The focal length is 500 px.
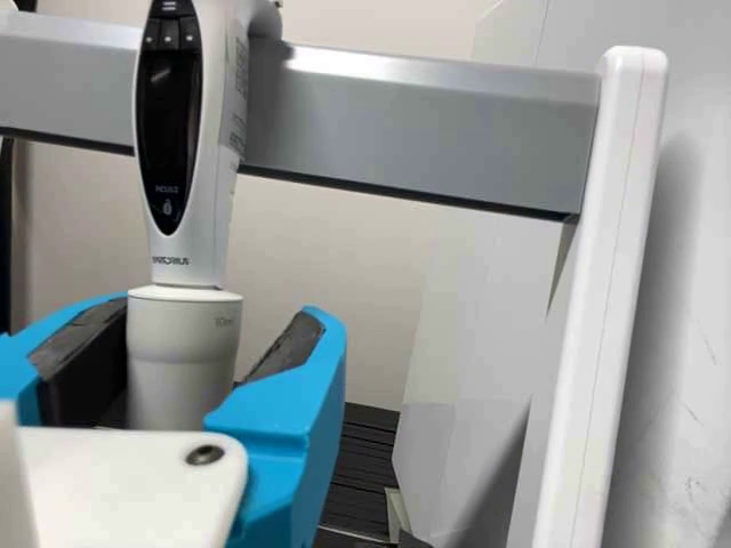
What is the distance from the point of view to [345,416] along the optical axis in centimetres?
67.4

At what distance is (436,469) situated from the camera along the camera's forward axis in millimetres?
381

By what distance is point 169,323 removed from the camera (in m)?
0.115

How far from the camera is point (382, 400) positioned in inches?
36.10

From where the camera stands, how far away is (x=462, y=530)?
32.0 cm

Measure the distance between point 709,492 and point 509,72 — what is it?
15.2 centimetres

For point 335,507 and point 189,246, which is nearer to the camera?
point 189,246

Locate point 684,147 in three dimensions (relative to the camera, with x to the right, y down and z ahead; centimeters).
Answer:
(11.8, -4.7, 18.6)

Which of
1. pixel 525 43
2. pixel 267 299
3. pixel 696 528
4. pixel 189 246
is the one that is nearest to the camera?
pixel 189 246

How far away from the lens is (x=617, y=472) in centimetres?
19.7

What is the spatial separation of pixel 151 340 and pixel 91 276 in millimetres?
964

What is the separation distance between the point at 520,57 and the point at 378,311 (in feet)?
1.978

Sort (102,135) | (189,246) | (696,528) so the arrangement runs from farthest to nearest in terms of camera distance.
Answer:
(102,135), (696,528), (189,246)

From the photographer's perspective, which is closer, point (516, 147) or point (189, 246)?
point (189, 246)

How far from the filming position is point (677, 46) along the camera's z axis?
19.6 cm

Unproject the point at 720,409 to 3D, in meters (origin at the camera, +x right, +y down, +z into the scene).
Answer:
(0.111, 0.042, 0.157)

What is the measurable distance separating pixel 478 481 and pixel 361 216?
617 mm

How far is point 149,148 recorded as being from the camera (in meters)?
0.125

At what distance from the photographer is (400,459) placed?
0.484 metres

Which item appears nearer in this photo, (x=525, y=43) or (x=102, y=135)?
(x=102, y=135)

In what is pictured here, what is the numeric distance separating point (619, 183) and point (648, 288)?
0.054m

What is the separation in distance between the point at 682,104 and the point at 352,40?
733 mm

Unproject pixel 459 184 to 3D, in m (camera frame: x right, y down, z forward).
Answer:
(0.033, -0.032, 0.174)
